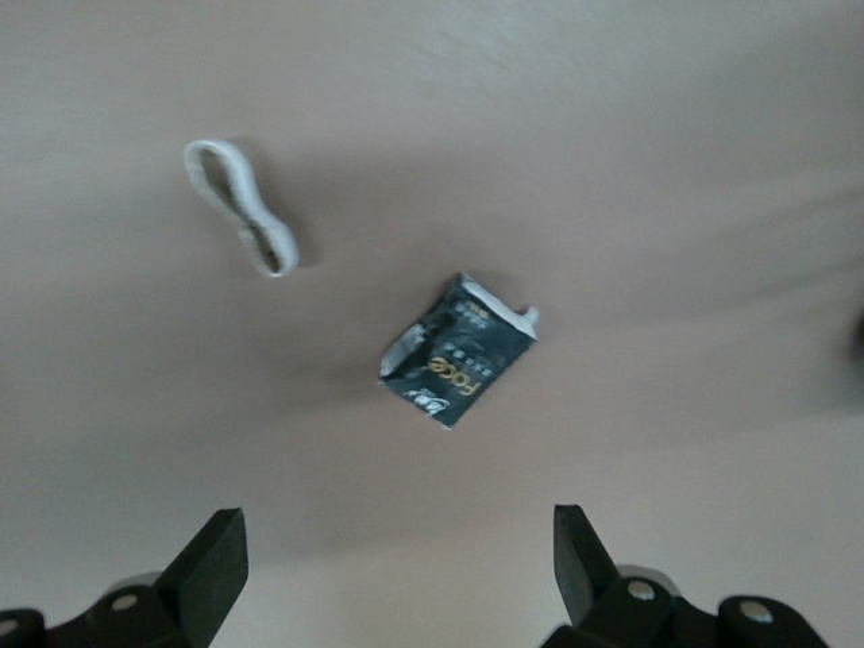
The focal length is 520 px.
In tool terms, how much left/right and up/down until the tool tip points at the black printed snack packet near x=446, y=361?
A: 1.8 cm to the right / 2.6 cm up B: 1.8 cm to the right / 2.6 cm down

A

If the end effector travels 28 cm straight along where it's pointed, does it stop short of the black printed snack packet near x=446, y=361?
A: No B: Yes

A

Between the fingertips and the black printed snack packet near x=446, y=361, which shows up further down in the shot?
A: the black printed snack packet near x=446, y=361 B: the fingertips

B

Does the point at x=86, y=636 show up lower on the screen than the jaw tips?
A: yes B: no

A

